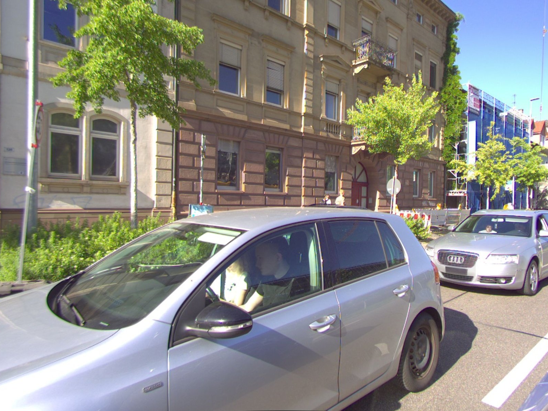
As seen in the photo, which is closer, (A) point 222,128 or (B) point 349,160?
(A) point 222,128

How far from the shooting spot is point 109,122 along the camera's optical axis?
1092 centimetres

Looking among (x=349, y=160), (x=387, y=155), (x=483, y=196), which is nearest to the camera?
(x=349, y=160)

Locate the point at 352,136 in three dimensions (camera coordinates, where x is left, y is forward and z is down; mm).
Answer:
(-4158, 17816, -3517)

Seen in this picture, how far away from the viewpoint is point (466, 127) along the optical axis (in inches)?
1070

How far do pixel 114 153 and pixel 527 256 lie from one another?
1108cm

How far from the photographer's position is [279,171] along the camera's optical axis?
15.1 meters

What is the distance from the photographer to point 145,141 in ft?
37.4

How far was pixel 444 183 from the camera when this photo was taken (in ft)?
80.9

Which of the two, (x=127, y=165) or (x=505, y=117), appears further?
(x=505, y=117)

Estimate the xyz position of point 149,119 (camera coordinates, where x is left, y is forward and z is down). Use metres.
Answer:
(4.13, 11.48, -2.76)

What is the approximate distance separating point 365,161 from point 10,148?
52.2 feet

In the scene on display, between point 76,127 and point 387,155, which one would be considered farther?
point 387,155

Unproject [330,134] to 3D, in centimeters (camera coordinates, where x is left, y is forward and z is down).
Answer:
(-283, 1677, -341)

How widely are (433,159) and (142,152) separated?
19641 millimetres

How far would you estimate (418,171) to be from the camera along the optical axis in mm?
23074

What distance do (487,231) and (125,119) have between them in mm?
10454

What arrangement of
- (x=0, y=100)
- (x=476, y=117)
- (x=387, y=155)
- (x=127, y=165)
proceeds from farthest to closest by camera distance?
(x=476, y=117)
(x=387, y=155)
(x=127, y=165)
(x=0, y=100)

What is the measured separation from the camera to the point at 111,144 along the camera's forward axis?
11.0 meters

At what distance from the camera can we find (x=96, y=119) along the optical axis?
1071cm

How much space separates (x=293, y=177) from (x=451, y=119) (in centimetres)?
1636

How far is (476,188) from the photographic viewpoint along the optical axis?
80.9 feet

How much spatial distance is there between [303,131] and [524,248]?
36.1 feet
